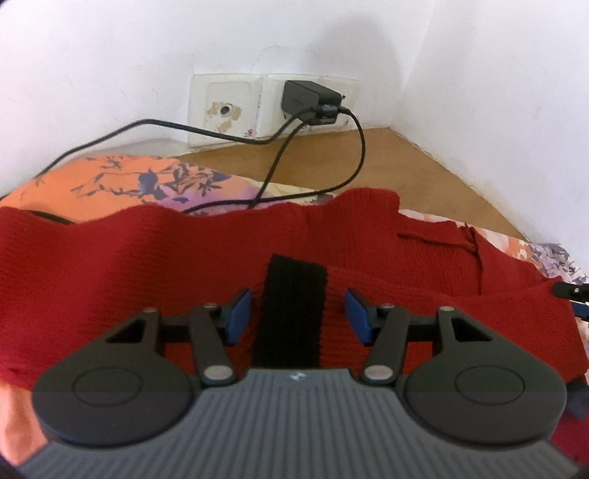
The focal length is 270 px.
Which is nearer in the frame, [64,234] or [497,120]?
[64,234]

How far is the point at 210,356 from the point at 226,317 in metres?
0.032

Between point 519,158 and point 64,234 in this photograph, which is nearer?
point 64,234

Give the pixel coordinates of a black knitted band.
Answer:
(292, 313)

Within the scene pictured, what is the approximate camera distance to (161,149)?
0.894 feet

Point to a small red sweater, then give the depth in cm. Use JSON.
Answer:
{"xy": [147, 265], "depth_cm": 15.2}

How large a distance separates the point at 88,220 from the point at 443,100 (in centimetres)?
56.9

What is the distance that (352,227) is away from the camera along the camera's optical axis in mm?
220

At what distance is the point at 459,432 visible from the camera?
36mm

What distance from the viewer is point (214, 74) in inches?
9.98

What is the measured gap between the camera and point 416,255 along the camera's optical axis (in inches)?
9.46

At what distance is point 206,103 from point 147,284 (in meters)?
0.215

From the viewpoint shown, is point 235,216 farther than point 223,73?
No

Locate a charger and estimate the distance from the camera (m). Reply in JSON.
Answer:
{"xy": [307, 98], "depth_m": 0.291}

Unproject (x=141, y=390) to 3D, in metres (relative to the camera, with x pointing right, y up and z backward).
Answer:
(-0.037, -0.038, -0.048)

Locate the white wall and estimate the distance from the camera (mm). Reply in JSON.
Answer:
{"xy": [110, 55], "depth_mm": 167}

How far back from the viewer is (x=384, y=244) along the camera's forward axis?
0.227 metres

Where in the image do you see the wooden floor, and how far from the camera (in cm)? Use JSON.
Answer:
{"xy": [405, 165], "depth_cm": 42.3}

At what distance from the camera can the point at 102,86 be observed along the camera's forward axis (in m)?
0.183

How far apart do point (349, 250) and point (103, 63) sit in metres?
0.279

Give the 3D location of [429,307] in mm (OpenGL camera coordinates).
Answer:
(86, -51, -161)

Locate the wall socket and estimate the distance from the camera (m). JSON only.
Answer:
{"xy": [228, 110], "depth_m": 0.293}

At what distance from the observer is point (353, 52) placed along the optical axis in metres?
0.348
